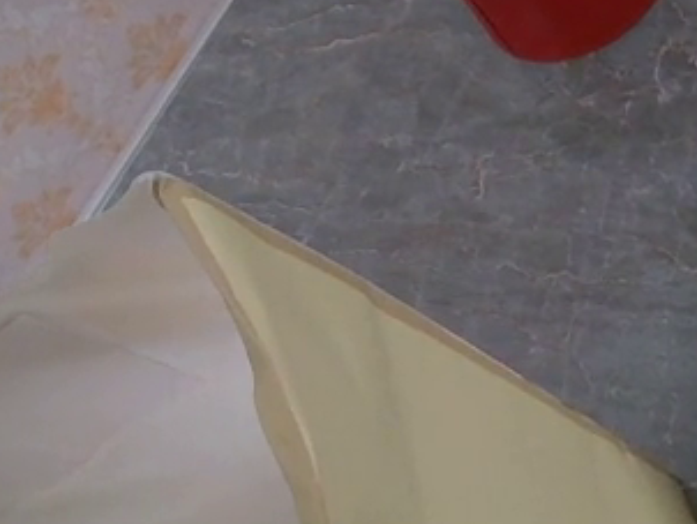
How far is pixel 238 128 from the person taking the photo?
1.694ft

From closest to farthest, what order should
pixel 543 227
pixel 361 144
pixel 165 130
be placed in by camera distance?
1. pixel 543 227
2. pixel 361 144
3. pixel 165 130

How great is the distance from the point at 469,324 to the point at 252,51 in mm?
231

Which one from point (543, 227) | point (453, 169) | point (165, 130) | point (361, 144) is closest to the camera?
point (543, 227)

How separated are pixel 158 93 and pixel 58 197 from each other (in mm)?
105

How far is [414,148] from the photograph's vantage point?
44.2 centimetres

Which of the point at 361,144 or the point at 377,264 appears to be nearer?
the point at 377,264

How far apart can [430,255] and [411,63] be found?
10.7 centimetres

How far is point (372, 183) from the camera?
44.9cm

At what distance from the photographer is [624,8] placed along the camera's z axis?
390 millimetres

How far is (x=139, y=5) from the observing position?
609 mm

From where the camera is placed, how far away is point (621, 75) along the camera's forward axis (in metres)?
0.393

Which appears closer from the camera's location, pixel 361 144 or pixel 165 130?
pixel 361 144

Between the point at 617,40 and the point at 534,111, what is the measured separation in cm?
4.6

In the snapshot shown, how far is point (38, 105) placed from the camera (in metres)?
0.594

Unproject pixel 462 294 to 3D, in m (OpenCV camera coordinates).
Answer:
(0.050, 0.015, 0.399)

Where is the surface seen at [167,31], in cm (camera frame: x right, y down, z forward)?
(-12.4, -15.7, 63.0)

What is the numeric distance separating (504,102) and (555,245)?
0.258ft

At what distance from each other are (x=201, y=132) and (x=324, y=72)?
0.285 ft

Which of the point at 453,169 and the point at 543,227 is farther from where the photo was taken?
the point at 453,169

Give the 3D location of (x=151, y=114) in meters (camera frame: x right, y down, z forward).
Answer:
(-0.127, -0.094, 0.589)

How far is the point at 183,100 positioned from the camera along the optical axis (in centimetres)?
55.3

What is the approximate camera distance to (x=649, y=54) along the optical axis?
389mm
